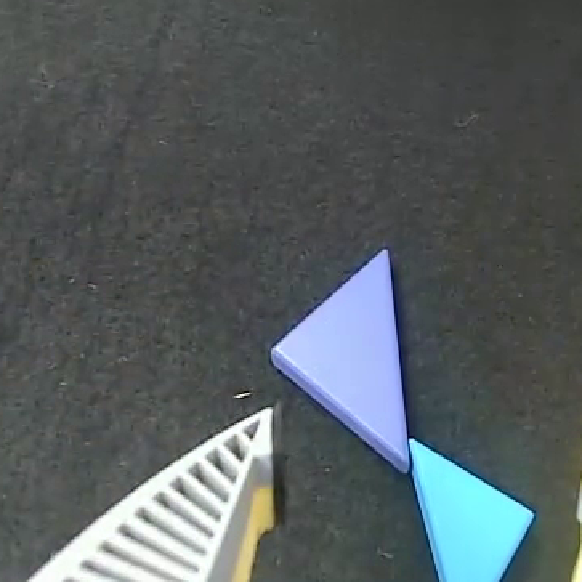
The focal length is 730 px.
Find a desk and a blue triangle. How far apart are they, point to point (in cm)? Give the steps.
Desk: at (64, 116), depth: about 25.3 cm
Blue triangle: at (467, 531), depth: about 17.3 cm
Gap in the image plane: about 17.1 cm
Depth gap = 25.3 - 17.3 = 8.0 cm
Straight-line distance = sqrt(gap in the image plane^2 + depth gap^2) = sqrt(17.1^2 + 8.0^2) = 18.9 cm
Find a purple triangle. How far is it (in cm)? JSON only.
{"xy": [350, 361], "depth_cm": 19.3}
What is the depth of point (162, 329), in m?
0.21
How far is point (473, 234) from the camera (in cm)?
22.4
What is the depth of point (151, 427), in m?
0.19
